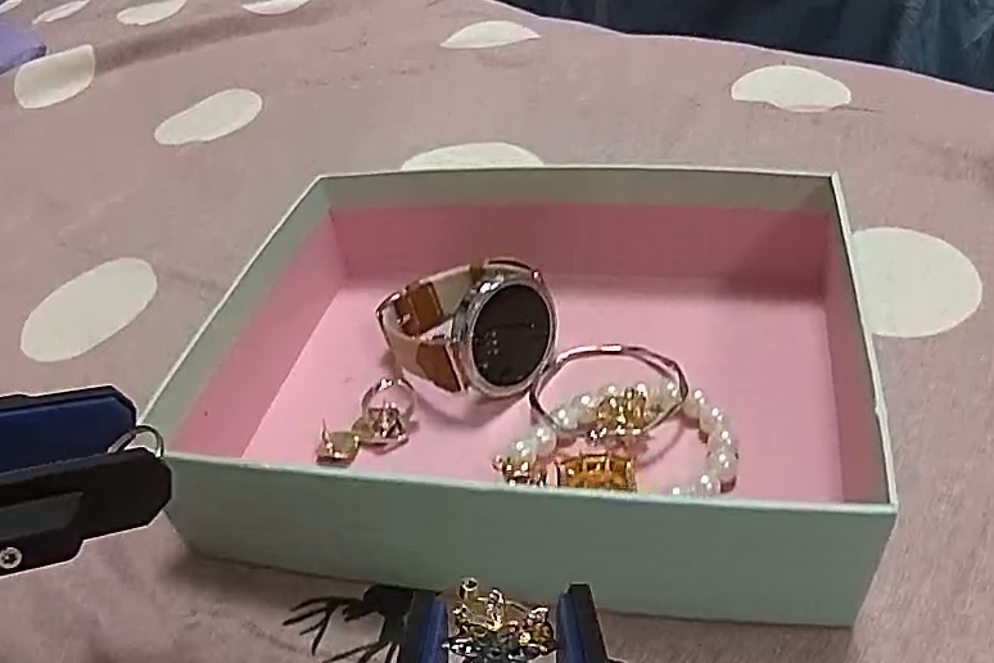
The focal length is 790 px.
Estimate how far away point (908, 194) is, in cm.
31.2
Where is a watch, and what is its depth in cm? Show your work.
Pixel: (475, 328)
Edges: (396, 360), (554, 310)
Span in the image = √((554 − 396)² + (360 − 310)²) = 166 px
Actual span ≈ 5.5 cm
Depth = focal length × actual span / span in the image = 790 × 5.5 / 166 = 26.2 cm
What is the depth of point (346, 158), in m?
0.385
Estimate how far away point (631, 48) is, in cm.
44.8
